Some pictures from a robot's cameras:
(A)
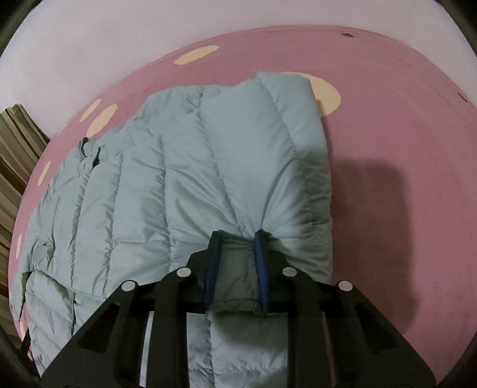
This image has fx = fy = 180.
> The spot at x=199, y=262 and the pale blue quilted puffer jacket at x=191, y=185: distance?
6.4 cm
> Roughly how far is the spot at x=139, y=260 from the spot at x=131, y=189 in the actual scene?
6.5 cm
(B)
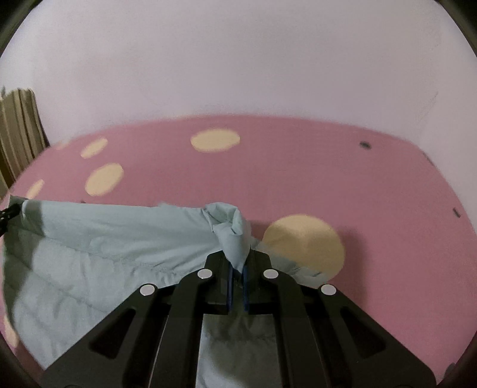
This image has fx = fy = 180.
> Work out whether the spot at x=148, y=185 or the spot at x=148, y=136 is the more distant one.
the spot at x=148, y=136
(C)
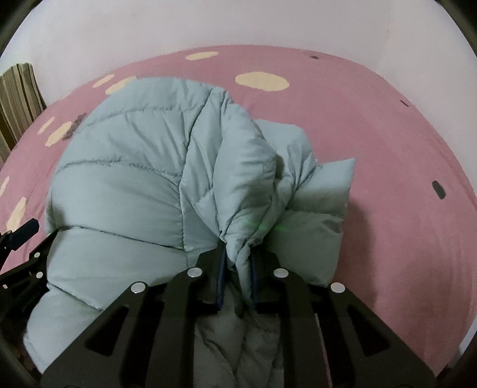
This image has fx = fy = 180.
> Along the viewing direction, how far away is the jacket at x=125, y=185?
12.0 cm
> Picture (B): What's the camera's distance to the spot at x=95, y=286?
15.4 cm
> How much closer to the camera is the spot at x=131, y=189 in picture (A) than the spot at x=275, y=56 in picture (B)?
23.1 cm
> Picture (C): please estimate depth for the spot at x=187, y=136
13.7 cm
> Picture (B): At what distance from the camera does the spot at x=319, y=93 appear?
42.1 cm
